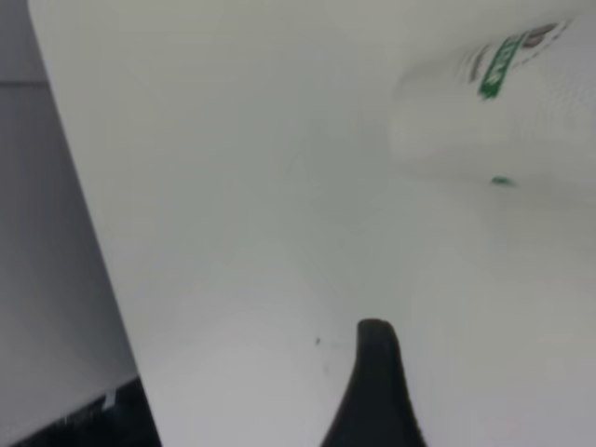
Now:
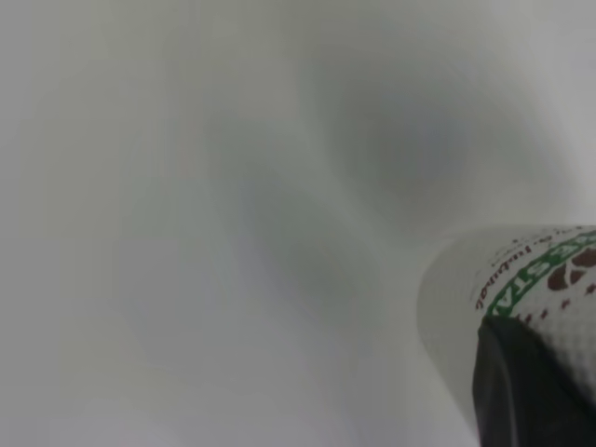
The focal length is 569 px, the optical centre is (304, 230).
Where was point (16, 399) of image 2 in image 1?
[152, 186]
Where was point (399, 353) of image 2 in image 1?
[423, 186]
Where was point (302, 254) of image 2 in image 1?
[360, 93]
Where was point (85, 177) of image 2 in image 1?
[215, 17]
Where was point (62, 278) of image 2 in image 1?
[191, 98]
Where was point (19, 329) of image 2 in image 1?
[160, 134]
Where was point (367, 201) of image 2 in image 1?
[417, 50]
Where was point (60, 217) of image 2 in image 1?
[195, 48]
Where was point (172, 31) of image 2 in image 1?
out of view
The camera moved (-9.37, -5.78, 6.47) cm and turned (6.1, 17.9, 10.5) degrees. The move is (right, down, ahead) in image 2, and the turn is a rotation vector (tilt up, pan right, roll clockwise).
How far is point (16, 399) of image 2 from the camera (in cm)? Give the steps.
Match in image 1: (152, 186)
Lens distortion: small
Corrected for the turn = (152, 186) rotated by (-6.1, -17.9, -10.5) degrees = (-63, 296)
Shift in y = 296 - 399 = -103 px
Pixels from centre = 296 - 230 = 66 px
Depth = (focal length * move down - pixels from centre * move ahead) / shift = (569 * (-5.78) - 66 * 6.47) / (-103) = (-3288.82 - 427.02) / (-103) = -3715.84 / (-103) = 36.1 cm
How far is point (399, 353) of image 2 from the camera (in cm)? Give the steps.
Match in image 1: (423, 186)
Lens distortion: small
Corrected for the turn = (423, 186) rotated by (-6.1, -17.9, -10.5) degrees = (240, 243)
Shift in x = 240 - 399 = -159 px
Pixels from centre = 240 - 304 = -64 px
Depth = (focal length * move right - pixels from centre * move ahead) / shift = (569 * (-9.37) - (-64) * 6.47) / (-159) = (-5331.53 - (-414.08)) / (-159) = -4917.45 / (-159) = 30.9 cm
